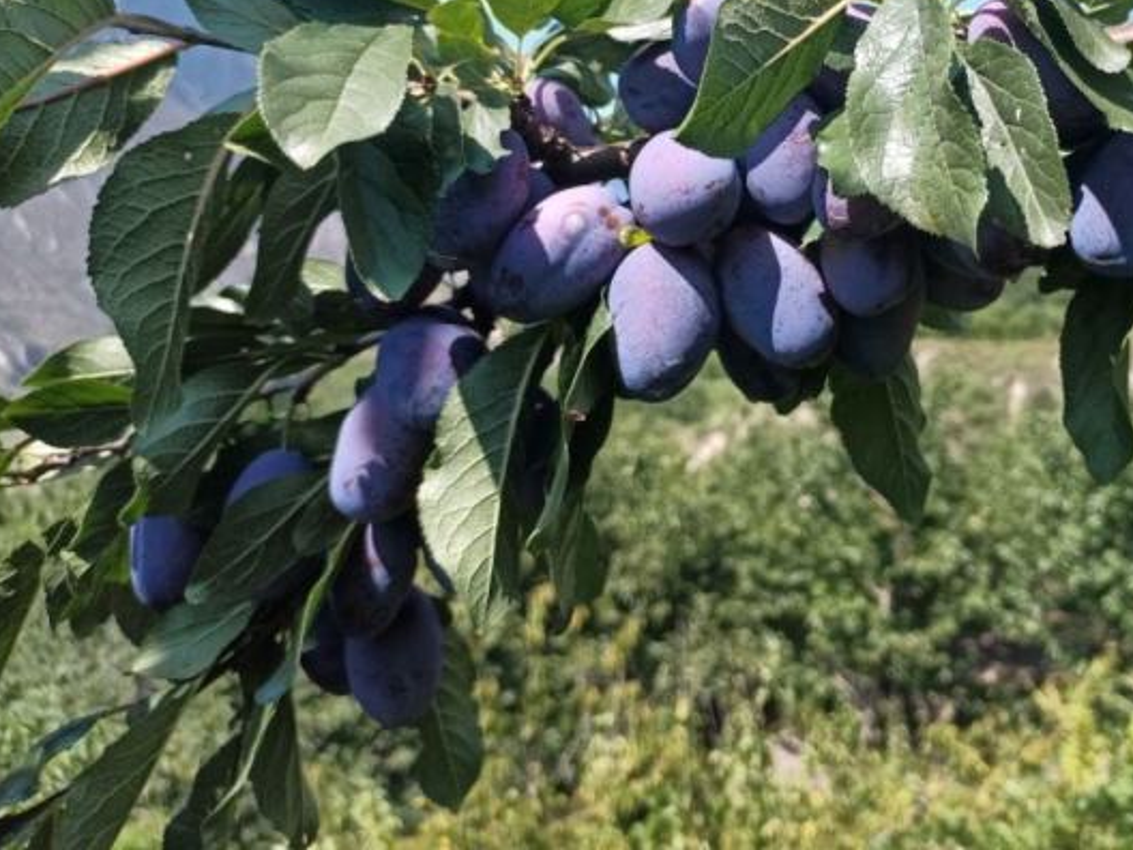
**Question:** The length of the serrated leaf located at column 155, row 250 is what in mm? Return JSON.
**Answer:** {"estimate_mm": 71}

